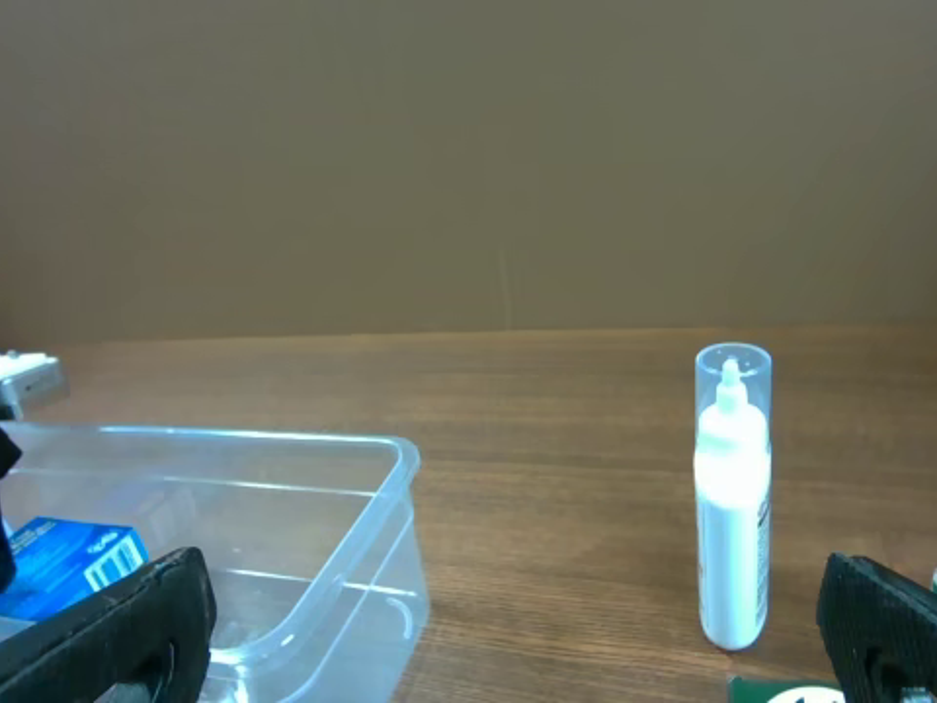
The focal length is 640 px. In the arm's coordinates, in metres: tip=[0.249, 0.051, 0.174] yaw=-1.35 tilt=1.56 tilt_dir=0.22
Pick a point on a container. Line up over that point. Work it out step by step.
Container: pixel (289, 504)
Going straight down, the gripper lands: below the picture
Error right in the picture ≈ -0.153 m
Error up in the picture ≈ 0.204 m
Picture right, in the arm's axes = (cos(yaw), sin(yaw)) = (cos(-1.35), sin(-1.35)) = (0.219, -0.976)
Picture up, in the arm's axes = (-sin(yaw), cos(yaw)) = (0.976, 0.219)
Move = error right * picture right + error up * picture up = -0.153 * (0.219, -0.976) + 0.204 * (0.976, 0.219) = (0.166, 0.194) m
Goal = tip + move = (0.249, 0.051) + (0.166, 0.194) = (0.415, 0.245) m
Length of the move = sqrt(0.166^2 + 0.194^2) = 0.255 m
Already lined up (within 0.02 m)? 0.255 >= 0.02, so no
